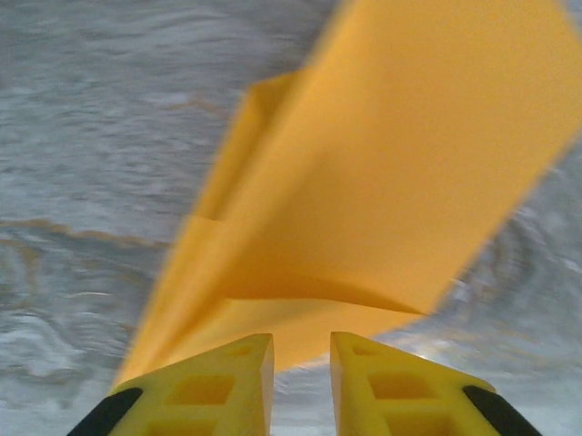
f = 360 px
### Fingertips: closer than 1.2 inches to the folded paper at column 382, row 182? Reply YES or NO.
NO.

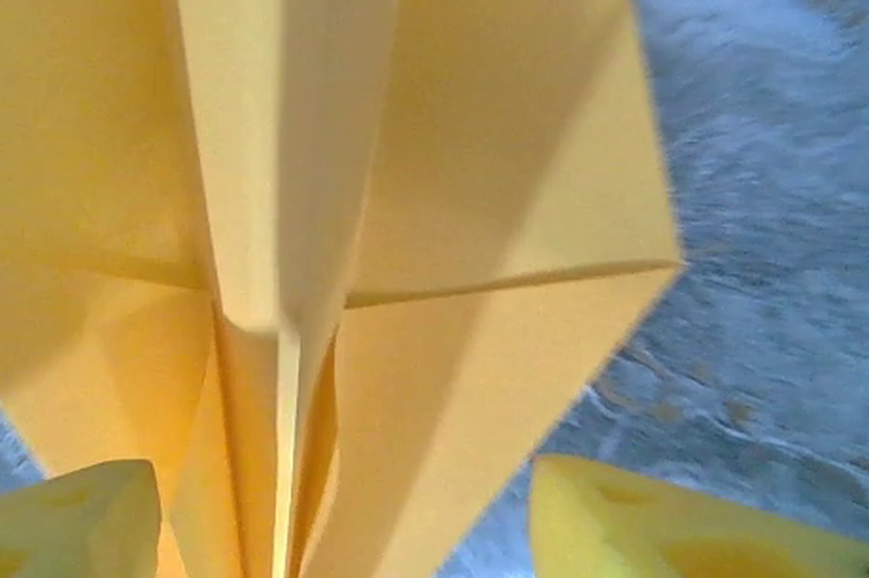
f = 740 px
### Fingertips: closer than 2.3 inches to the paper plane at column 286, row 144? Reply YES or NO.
YES.

